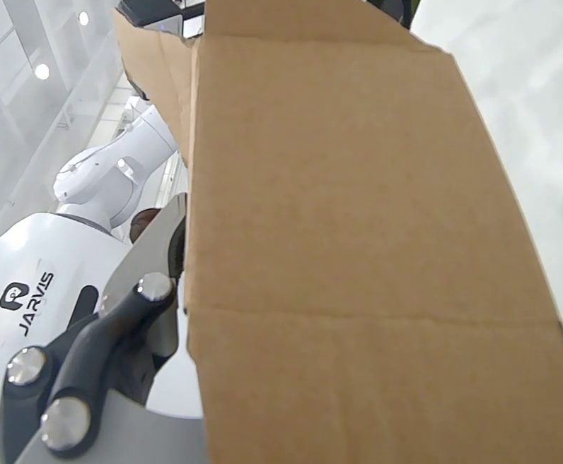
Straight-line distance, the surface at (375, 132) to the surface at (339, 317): 4.4 cm.
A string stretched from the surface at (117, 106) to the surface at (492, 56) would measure 653.1 cm.
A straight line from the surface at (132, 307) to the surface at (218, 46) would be 7.1 cm long.
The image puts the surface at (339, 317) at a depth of 6.3 cm.
